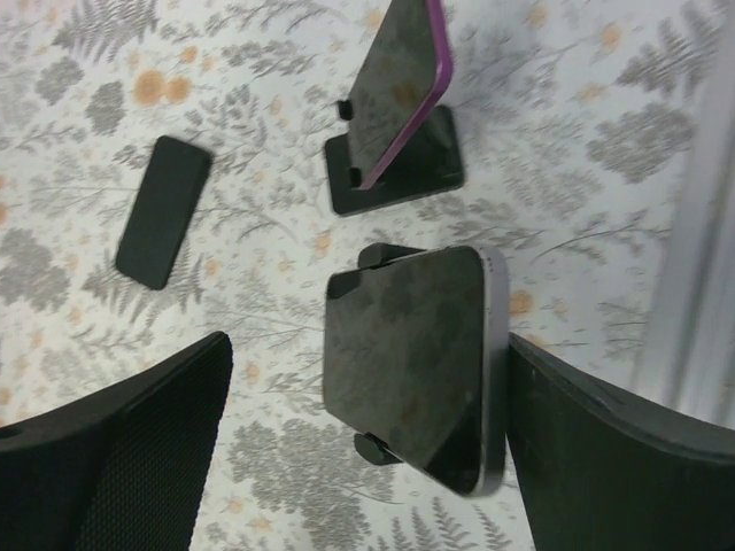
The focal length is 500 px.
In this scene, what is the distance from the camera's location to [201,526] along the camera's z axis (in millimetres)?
445

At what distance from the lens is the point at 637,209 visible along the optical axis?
35.0cm

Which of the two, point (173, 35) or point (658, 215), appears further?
point (173, 35)

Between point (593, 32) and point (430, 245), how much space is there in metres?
0.201

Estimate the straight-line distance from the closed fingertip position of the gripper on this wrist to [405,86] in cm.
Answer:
16.3

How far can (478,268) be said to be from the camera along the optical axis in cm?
13.6

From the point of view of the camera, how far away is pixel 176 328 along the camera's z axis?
47.7 centimetres

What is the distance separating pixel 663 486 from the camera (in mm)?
65

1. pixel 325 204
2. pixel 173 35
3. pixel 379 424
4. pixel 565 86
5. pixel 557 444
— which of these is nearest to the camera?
pixel 557 444

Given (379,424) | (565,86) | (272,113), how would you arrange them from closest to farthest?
1. (379,424)
2. (565,86)
3. (272,113)

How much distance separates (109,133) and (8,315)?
240mm

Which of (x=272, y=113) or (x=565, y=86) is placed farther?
(x=272, y=113)

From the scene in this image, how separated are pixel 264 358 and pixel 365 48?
28.8cm

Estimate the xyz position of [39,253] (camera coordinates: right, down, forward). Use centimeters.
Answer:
(-36.9, -2.5, 55.3)

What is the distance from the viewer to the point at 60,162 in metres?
0.556

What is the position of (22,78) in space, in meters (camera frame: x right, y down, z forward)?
(-0.416, -0.238, 0.593)

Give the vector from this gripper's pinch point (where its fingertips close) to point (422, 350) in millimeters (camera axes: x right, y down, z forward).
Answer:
(19, 5, 13)

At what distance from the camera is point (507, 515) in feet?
1.174

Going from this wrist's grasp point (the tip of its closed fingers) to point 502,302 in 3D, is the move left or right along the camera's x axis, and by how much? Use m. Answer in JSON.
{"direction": "right", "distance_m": 0.038}

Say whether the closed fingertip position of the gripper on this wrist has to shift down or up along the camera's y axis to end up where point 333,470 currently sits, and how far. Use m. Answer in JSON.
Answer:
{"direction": "down", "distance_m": 0.141}

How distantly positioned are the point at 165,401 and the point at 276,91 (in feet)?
1.371

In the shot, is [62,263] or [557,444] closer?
[557,444]

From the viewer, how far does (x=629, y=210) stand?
0.351 meters

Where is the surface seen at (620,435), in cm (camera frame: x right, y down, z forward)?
(3.9, 2.5, 7.6)

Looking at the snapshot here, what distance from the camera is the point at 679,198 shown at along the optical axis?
34.2 cm

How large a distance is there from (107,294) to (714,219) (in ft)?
1.767

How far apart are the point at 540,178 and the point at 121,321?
1.375 feet
